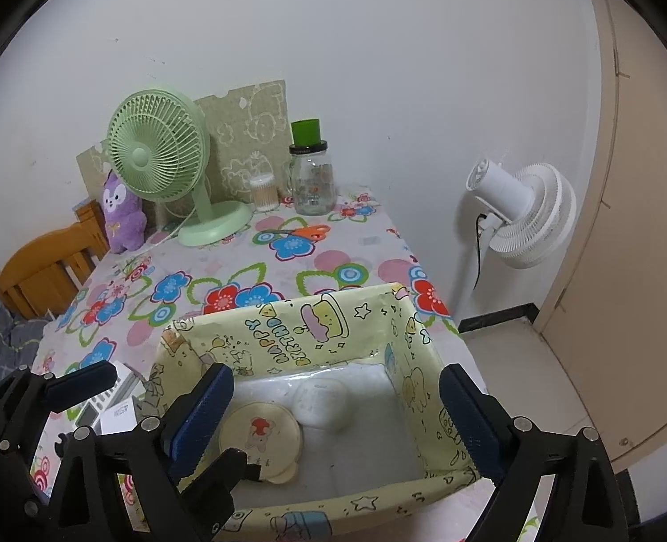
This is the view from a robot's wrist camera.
Out of point (x=260, y=175) and the white rounded case at (x=322, y=405), which is closer in? Reply in plain English.
Answer:
The white rounded case at (x=322, y=405).
Is the round disc at (x=260, y=436) or point (x=514, y=166) the nearer one? Reply in plain English.
Answer:
That would be the round disc at (x=260, y=436).
What's the camera's distance to point (x=165, y=436)? In centimeters, please. Reply in plain English.
Answer:
5.9 centimetres from the camera.
Nearer to camera: point (x=158, y=437), or the pale yellow cartoon-print box at (x=320, y=338)? Reply in plain English.
Answer:
Point (x=158, y=437) sits closer.
So how far is the round disc at (x=260, y=436) from the pale yellow cartoon-print box at (x=320, y=338)? In centimeters, please. Reply in plain English.
Answer:
9.9 centimetres
